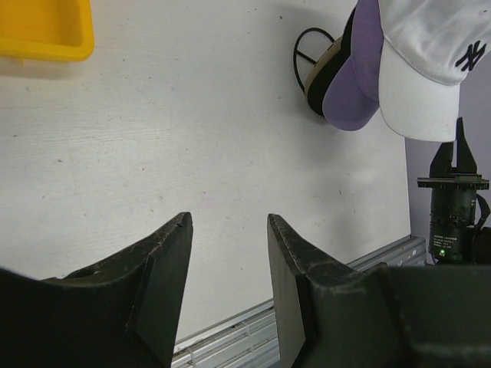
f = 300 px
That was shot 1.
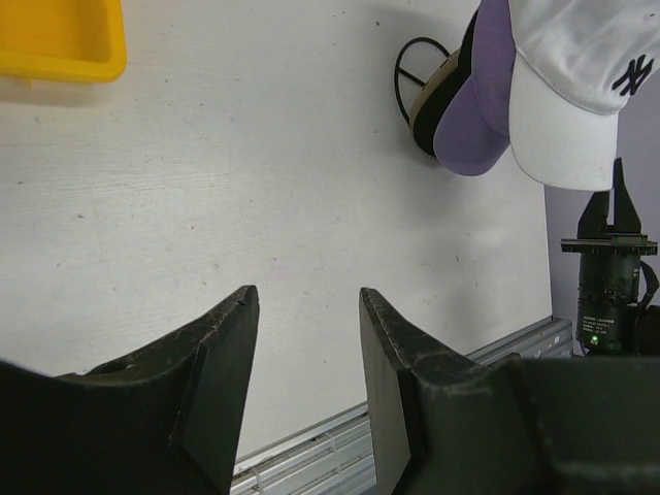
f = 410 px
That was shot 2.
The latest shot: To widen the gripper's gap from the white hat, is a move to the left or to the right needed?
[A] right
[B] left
[B] left

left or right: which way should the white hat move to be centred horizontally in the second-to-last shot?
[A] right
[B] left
[B] left

